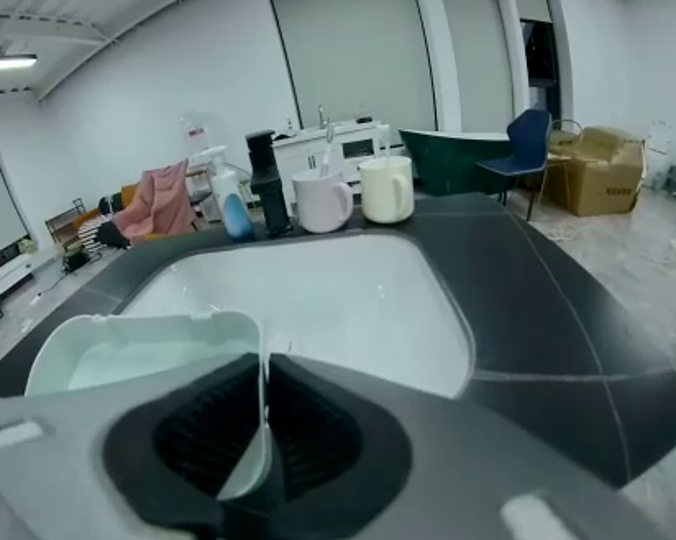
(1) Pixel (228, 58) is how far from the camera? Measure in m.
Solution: around 1.939m
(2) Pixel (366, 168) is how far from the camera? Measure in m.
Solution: around 0.374m
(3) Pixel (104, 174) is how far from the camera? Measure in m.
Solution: around 2.442m
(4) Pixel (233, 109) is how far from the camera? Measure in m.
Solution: around 2.255m
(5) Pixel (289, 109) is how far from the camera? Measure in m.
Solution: around 2.338m
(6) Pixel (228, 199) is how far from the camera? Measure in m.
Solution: around 0.385m
